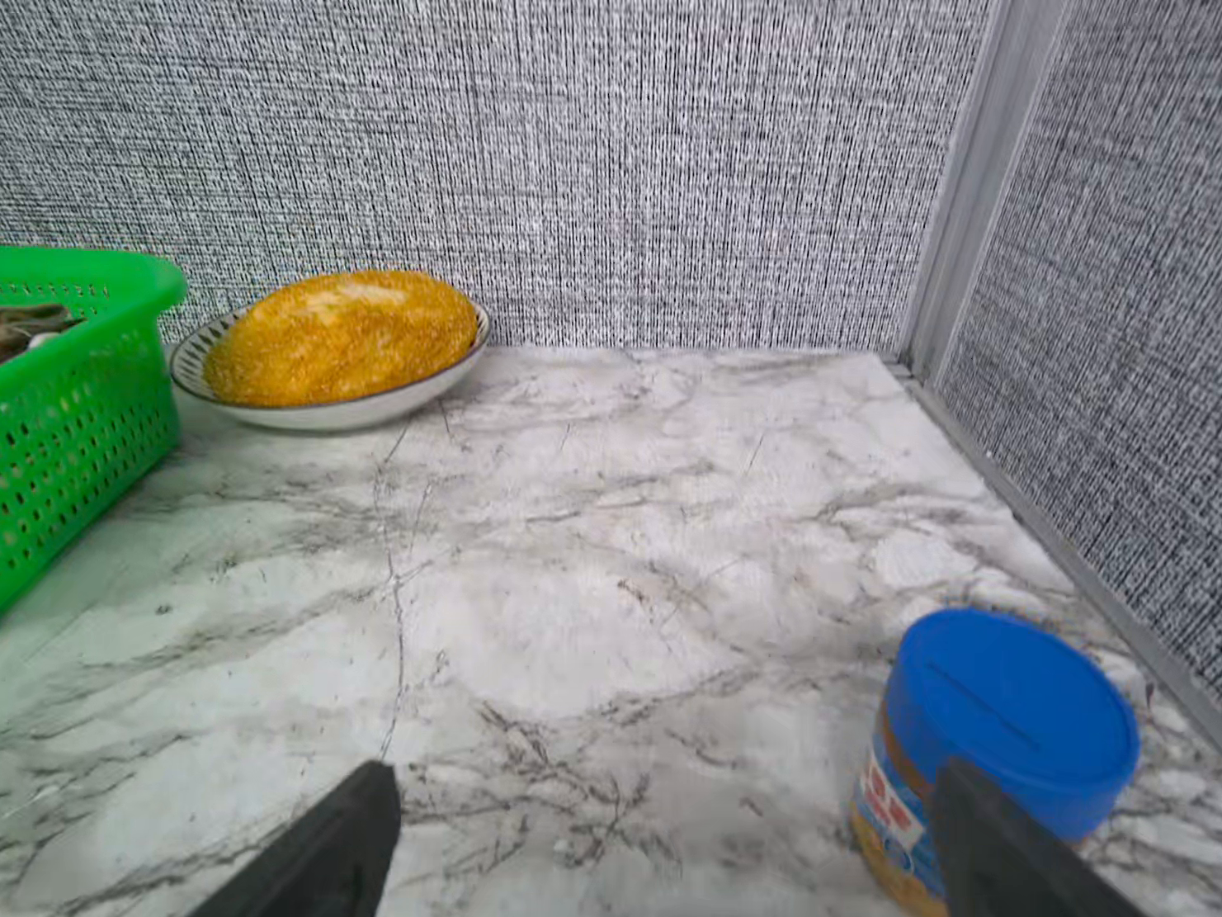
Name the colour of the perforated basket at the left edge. Bright green
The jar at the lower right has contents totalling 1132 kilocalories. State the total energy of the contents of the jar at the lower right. The jar's contents total 1132 kilocalories.
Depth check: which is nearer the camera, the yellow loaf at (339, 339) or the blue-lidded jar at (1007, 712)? blue-lidded jar
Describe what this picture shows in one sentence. A marble-patterned surface holds a green perforated basket, a plate with a golden bread-like item and a jar with a blue lid, with grey textured panels behind and to the right and dark gripper tips at the bottom edge.
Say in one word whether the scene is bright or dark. Bright
